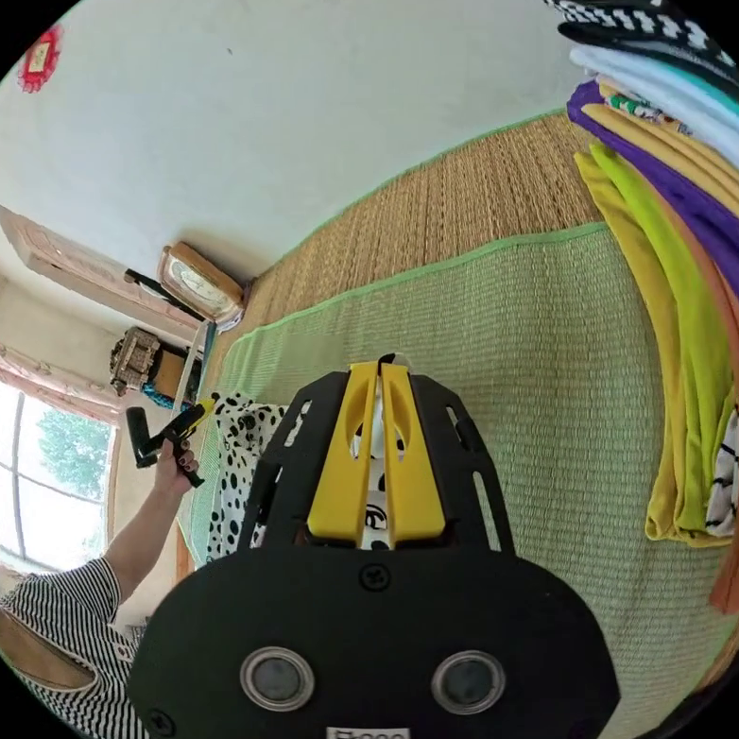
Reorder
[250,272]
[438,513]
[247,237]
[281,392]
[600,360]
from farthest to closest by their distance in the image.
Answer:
[250,272]
[247,237]
[281,392]
[600,360]
[438,513]

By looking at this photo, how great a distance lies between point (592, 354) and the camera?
14.3cm

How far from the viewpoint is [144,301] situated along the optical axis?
130.8cm

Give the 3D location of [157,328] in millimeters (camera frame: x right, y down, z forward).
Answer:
(-1512, -295, 1520)

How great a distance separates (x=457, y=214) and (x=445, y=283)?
0.337ft

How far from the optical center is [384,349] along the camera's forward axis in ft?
0.949

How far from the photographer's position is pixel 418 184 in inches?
13.42

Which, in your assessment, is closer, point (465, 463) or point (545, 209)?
point (465, 463)

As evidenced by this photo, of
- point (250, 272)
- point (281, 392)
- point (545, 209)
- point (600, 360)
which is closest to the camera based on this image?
point (600, 360)

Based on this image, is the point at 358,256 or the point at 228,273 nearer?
the point at 358,256

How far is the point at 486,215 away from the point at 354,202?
0.312 metres

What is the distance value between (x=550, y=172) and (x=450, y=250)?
0.153m

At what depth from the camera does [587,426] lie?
132 millimetres

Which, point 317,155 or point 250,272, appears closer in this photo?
point 317,155

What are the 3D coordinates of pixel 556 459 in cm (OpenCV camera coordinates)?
(12.1, 5.8, 14.0)

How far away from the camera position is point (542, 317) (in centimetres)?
17.4

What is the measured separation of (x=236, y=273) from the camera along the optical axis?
0.763 metres

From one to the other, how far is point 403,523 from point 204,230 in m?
0.805

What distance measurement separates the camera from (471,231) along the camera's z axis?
0.253 meters

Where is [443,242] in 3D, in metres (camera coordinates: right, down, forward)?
(0.085, -0.147, 0.278)

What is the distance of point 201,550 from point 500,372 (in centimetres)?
79.2

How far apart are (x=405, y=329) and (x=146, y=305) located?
1936 millimetres

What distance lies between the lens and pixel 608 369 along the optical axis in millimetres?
132
